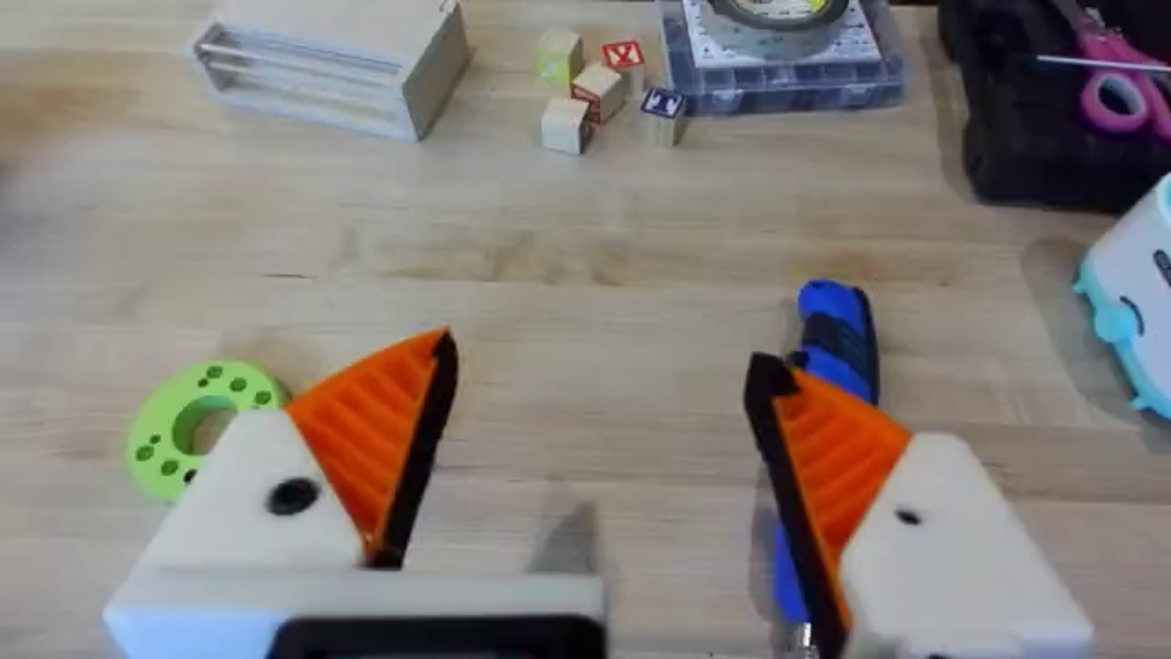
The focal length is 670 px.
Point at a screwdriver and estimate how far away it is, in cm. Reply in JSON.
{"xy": [837, 339], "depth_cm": 39.7}
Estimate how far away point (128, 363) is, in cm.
43.5
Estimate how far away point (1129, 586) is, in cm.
36.1
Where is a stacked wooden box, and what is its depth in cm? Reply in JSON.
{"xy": [330, 66], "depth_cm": 52.6}
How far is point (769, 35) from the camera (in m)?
0.51
